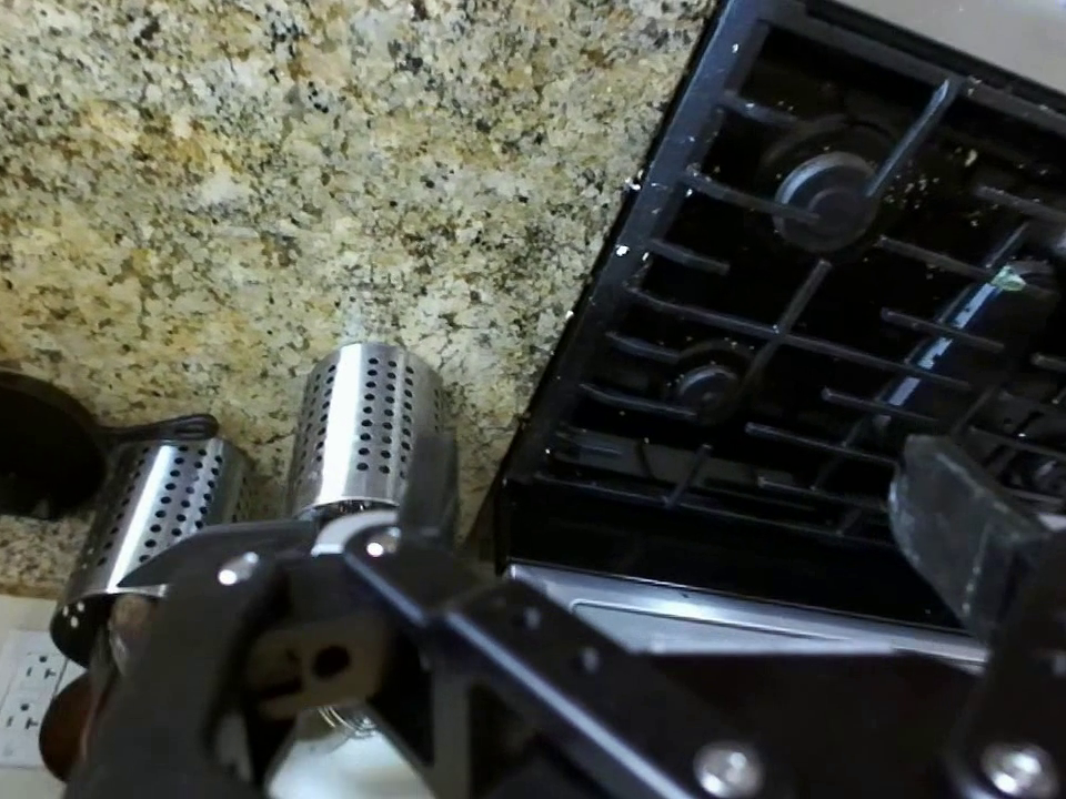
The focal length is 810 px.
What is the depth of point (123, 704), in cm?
8.5
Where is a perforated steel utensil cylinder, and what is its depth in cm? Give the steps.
Location: (176, 489)
Opposite edges: (61, 599), (223, 440)
Size in the image = √((223 − 61)² + (599 − 440)²) = 227 px
Physical size ≈ 17.5 cm
Distance from the camera = focal length × physical size / size in the image = 810 × 17.5 / 227 = 62.4 cm
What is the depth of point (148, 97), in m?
0.54
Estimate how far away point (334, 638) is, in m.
0.11
